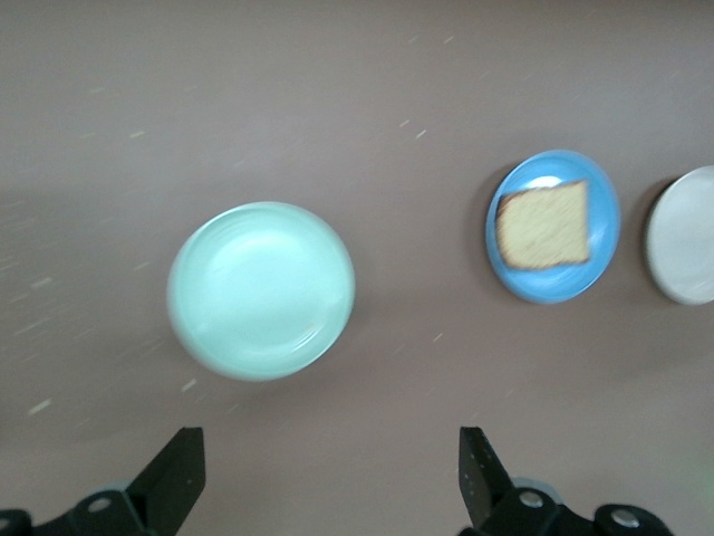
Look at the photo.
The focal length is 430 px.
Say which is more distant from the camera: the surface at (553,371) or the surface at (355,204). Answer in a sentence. The surface at (553,371) sits farther back.
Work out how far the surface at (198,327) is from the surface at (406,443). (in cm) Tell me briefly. Around 31.2 cm.
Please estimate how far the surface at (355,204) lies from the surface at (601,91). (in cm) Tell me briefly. Around 39.2 cm, point to point.
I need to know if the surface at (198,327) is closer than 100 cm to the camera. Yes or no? Yes
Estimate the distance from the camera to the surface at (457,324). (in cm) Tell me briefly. Looks like 58.3 cm.
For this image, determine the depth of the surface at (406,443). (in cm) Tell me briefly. 58.1 cm.
